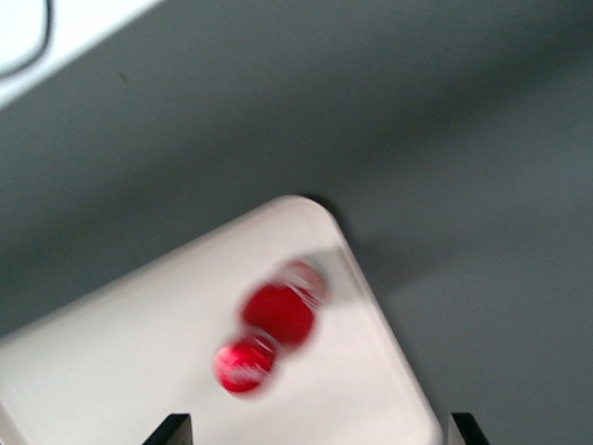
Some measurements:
* **the small glossy all-red coke bottle gripper-relative location:** left: 28 millimetres, up: 18 millimetres and forward: 98 millimetres
